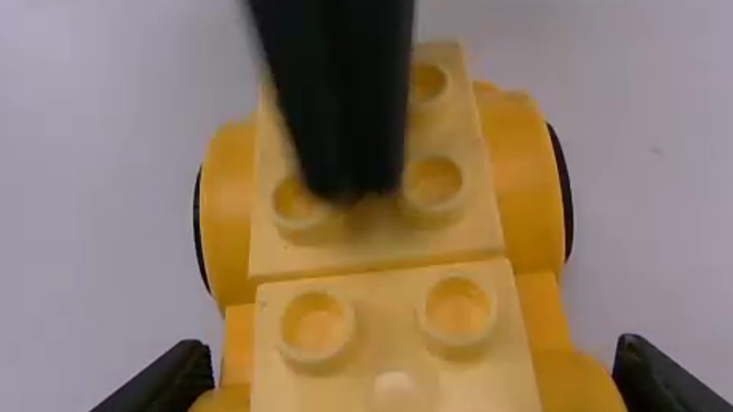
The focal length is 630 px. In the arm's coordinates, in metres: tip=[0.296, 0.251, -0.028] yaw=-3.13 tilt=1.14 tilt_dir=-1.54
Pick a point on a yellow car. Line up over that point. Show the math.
Yellow car: pixel (390, 315)
Going straight down, the gripper lands at: (410, 374)
Error right in the image ≈ -0.001 m
Error up in the image ≈ -0.003 m
Image right, in the arm's axes = (cos(yaw), sin(yaw)) = (cos(-3.13), sin(-3.13)) = (-1.000, -0.012)
Image up, in the arm's axes = (-sin(yaw), cos(yaw)) = (0.012, -1.000)
Move = error right × image right + error up × image up = -0.001 × (-1.000, -0.012) + (-0.003) × (0.012, -1.000) = (0.001, 0.003) m
Target = tip + move = (0.296, 0.251) + (0.001, 0.003) = (0.297, 0.254) m
Length of the move = √(0.001² + 0.003²) = 0.003 m
Lined up before moving (within 0.02 m)? 0.003 < 0.02, so yes
